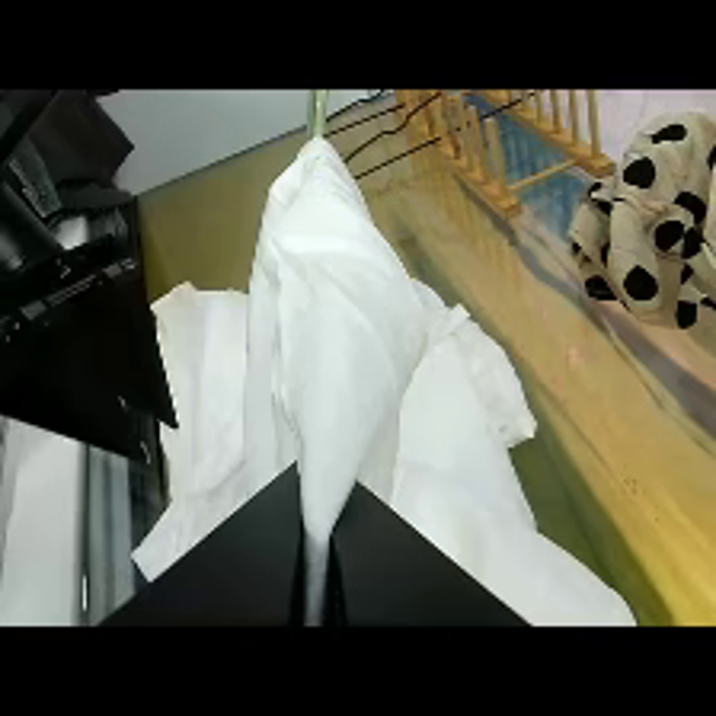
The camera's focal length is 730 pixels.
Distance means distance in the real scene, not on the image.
How far would I have to move to get from the point at [171, 174] to the point at [570, 471] in a straight line?
around 83.5 cm
Find the real distance, not the image one, between the point at [685, 257] and the point at [586, 605].
around 31.5 cm
Find the depth of the point at [586, 605].
around 38.4 cm
So is the point at [199, 359] further from the camera than 40 cm, would you say?
yep
How far away from the viewer does the point at [570, 471] sit?
around 50.8 cm
